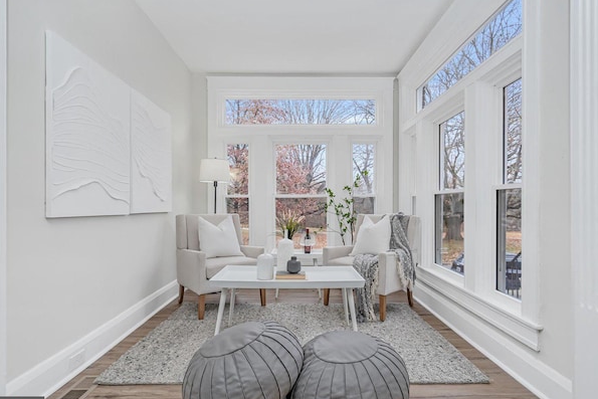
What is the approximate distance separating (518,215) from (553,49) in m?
1.03

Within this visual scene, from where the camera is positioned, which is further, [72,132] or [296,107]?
[296,107]

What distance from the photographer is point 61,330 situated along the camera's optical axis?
6.37 ft

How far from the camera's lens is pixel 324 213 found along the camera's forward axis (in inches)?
181

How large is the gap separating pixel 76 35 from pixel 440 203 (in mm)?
3356

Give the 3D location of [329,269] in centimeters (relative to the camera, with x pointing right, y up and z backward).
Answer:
(26, -60, -287)

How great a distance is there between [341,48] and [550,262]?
9.60 ft

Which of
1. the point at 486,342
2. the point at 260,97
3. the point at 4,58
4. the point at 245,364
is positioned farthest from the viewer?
the point at 260,97

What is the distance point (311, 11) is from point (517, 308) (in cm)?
284

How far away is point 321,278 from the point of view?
253 centimetres

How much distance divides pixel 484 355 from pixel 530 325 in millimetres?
551

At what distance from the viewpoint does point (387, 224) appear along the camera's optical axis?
3498 millimetres

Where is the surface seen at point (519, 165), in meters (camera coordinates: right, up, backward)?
(1.48, 0.23, -2.29)

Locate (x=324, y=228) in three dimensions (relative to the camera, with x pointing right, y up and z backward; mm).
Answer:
(341, -399, -4587)

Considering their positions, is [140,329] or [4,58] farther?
[140,329]

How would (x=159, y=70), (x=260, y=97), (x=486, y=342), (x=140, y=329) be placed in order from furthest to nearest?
(x=260, y=97), (x=159, y=70), (x=140, y=329), (x=486, y=342)

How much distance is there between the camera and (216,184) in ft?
13.7

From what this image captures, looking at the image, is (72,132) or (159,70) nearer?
(72,132)

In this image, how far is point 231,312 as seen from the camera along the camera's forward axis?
2.75 meters

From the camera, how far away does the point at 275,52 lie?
12.5 ft

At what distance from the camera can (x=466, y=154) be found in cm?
270

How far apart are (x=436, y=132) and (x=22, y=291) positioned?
3700 mm

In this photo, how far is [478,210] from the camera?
8.39 feet
